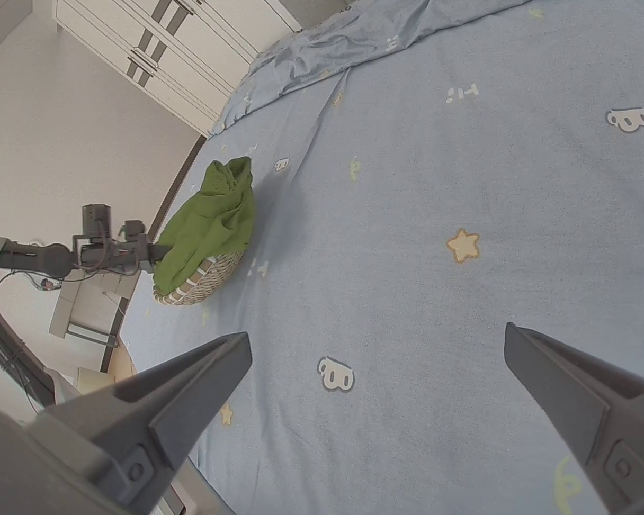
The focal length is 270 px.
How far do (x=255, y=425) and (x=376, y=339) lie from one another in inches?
8.86

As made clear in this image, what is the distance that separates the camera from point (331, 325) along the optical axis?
1.114ft

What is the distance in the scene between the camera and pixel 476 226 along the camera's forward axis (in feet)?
0.83

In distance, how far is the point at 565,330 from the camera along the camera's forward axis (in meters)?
0.17

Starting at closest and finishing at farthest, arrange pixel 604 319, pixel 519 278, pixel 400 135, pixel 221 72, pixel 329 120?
pixel 604 319, pixel 519 278, pixel 400 135, pixel 329 120, pixel 221 72

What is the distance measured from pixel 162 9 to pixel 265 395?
1838mm

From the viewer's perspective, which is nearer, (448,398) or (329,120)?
(448,398)

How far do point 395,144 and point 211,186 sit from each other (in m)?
0.32

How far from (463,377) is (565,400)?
19.1 cm

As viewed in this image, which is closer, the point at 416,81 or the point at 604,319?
the point at 604,319

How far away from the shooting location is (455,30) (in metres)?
0.37

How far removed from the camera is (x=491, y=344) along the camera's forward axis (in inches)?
8.31

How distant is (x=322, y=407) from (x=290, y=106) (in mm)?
721

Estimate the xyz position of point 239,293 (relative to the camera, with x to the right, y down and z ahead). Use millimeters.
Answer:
(-147, 66, 499)

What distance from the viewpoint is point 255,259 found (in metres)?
0.49

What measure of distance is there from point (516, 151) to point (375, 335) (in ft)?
0.85

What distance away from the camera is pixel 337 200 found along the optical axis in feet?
1.35

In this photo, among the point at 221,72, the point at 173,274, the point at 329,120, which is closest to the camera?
the point at 173,274

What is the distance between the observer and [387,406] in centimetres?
25.9

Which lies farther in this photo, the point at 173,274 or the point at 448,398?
the point at 173,274

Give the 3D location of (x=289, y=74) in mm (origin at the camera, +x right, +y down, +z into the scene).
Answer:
(-118, -545, 723)

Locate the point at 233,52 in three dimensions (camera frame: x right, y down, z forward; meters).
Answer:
(-0.545, -1.107, 1.258)

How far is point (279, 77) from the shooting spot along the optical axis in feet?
2.47
